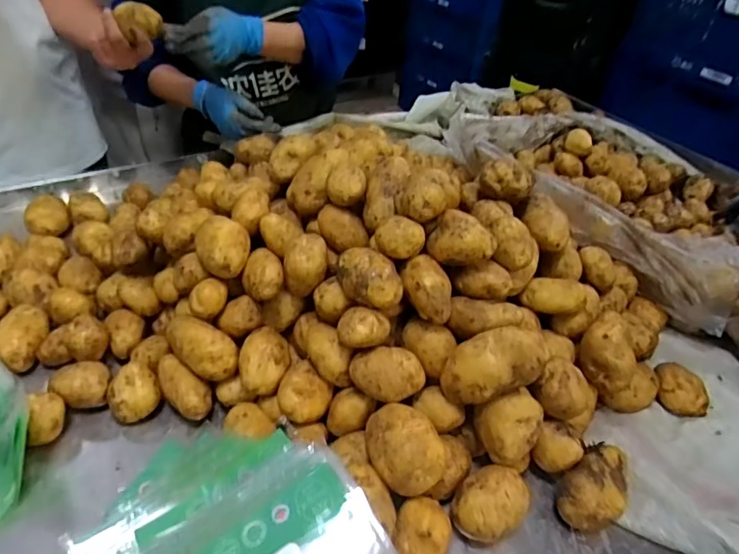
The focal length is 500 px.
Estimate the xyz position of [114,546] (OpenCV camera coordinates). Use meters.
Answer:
(-0.252, 0.266, 0.497)

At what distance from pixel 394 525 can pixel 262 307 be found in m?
0.319

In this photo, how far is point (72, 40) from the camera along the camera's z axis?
3.546 ft

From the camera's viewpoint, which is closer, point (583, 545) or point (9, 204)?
point (583, 545)

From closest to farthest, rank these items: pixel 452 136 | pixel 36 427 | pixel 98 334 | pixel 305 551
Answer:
pixel 305 551
pixel 36 427
pixel 98 334
pixel 452 136

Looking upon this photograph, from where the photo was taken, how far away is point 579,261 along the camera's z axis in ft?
2.354

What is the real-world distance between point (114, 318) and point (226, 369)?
7.79 inches

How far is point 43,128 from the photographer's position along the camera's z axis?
0.979 meters

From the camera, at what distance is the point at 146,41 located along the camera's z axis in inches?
32.37

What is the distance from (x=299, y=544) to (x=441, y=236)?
358 mm

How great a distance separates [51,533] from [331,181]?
493 millimetres

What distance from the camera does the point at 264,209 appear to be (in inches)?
27.29

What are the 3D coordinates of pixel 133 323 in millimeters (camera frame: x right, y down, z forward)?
(-323, 63, 689)

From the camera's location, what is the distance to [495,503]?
0.520 metres

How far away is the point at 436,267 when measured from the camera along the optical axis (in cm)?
58.7

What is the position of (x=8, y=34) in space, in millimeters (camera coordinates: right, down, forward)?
(-635, -427, 885)

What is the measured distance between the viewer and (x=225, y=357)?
2.012 ft

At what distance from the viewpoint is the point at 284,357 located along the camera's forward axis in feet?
2.040

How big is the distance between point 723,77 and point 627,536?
151.1 cm

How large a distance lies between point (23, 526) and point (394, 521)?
1.256 ft

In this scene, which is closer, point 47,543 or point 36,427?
point 47,543

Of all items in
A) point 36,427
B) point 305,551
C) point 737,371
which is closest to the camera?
point 305,551

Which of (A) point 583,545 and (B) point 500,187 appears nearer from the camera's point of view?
(A) point 583,545
